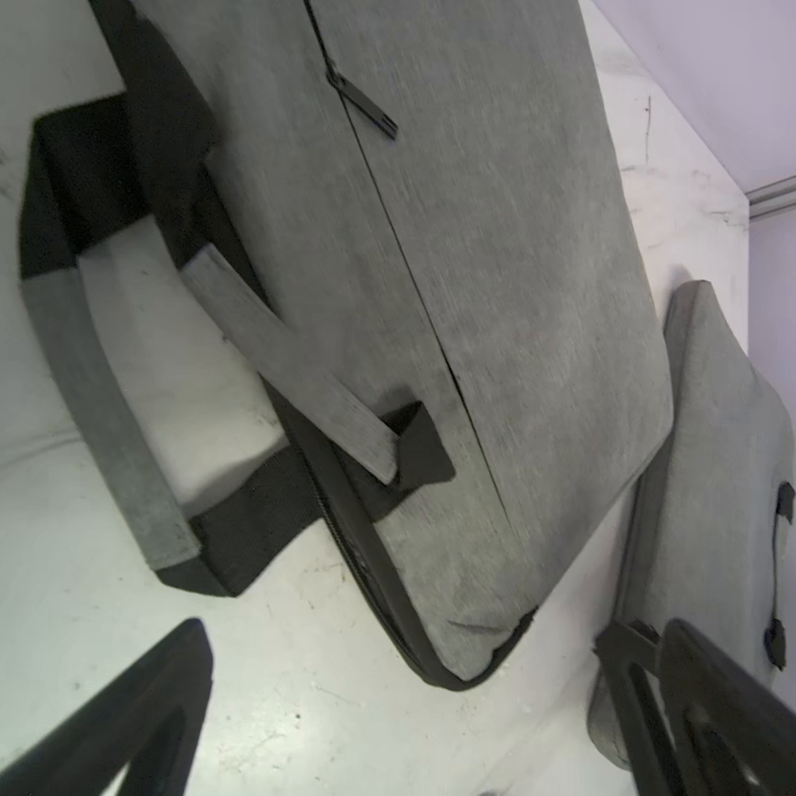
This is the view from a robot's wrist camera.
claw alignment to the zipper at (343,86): 4.1 centimetres to the left / 11.0 centimetres up
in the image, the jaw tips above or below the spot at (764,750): above
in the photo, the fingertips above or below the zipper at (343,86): below
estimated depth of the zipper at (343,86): 17.9 centimetres
